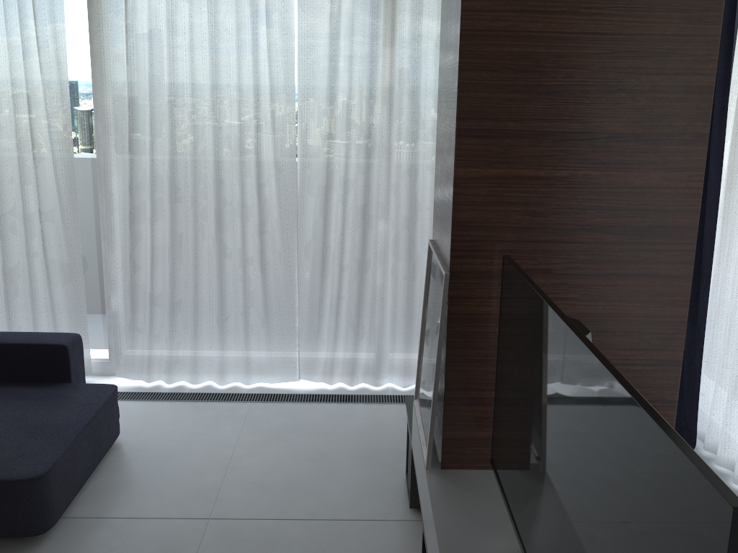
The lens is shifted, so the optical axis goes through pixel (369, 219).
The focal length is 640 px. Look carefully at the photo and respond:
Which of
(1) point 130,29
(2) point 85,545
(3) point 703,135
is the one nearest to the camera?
(3) point 703,135

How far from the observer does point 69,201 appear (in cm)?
375

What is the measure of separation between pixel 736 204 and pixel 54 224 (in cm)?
370

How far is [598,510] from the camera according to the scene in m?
1.16

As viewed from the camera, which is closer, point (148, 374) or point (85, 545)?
point (85, 545)

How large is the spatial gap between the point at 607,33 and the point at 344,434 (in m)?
2.39

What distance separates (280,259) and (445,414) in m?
1.86

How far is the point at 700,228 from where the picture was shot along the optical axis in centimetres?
320

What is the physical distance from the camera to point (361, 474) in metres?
3.02

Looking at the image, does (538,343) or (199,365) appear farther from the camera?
(199,365)

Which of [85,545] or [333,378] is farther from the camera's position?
[333,378]

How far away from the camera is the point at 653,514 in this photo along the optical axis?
948 mm

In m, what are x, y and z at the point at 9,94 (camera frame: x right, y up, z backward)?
(-2.07, 0.72, -3.67)

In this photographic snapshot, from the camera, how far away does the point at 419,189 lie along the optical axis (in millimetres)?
3711

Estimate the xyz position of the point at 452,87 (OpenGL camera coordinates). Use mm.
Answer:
(270, 425, -2044)

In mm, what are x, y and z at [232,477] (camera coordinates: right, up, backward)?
(-639, -1205, -2979)

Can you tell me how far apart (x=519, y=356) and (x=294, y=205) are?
219 centimetres

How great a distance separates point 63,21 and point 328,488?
2869mm

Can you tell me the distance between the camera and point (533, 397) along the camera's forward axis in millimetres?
1596

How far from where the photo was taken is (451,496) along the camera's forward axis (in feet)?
6.70

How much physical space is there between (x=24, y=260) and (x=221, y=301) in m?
1.23

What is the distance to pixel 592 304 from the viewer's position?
6.84 feet

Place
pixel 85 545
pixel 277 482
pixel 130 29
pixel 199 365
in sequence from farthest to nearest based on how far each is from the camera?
pixel 199 365
pixel 130 29
pixel 277 482
pixel 85 545
